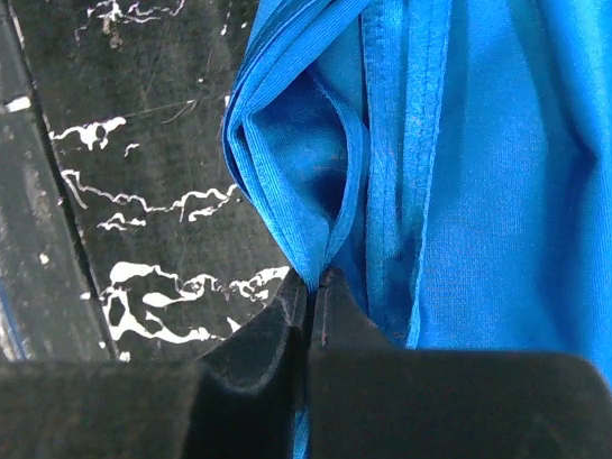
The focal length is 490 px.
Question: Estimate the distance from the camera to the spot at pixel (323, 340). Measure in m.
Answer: About 0.09 meters

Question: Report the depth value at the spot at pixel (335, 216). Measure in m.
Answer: About 0.14 meters

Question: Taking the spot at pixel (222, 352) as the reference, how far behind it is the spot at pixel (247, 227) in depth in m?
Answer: About 0.11 meters

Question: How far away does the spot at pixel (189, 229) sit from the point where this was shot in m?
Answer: About 0.21 meters

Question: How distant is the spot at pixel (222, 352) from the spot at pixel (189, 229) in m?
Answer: About 0.13 meters

